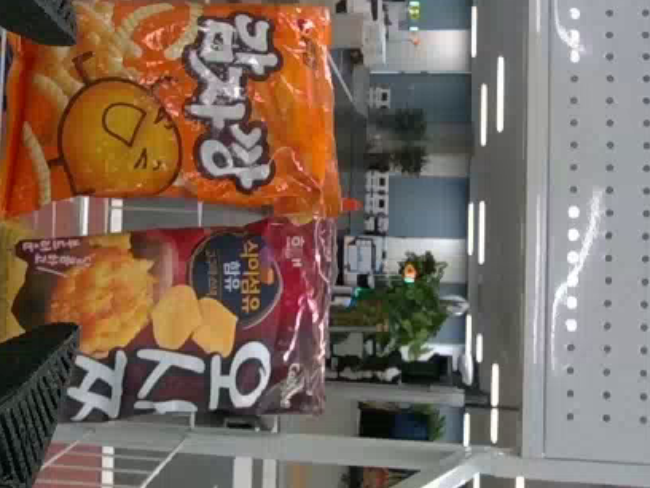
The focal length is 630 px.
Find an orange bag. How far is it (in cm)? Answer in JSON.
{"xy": [176, 98], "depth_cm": 41.1}
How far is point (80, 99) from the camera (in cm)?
39.0
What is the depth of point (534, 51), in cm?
45.1
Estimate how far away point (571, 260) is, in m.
0.442
